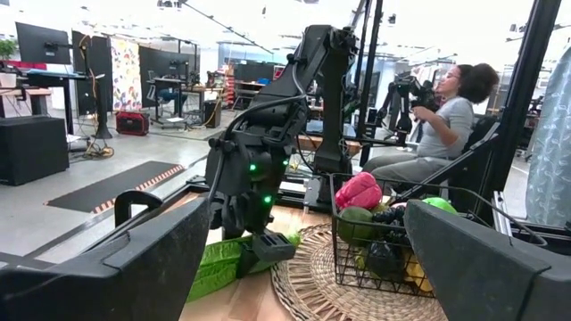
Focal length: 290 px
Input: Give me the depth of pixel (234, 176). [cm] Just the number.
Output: 36.3
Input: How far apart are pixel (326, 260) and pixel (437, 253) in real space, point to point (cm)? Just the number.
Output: 44.5
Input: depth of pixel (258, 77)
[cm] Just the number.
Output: 544.2
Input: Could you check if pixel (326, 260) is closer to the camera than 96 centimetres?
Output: yes
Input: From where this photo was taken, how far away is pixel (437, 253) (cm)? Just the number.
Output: 8.8
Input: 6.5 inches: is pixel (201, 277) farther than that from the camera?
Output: yes
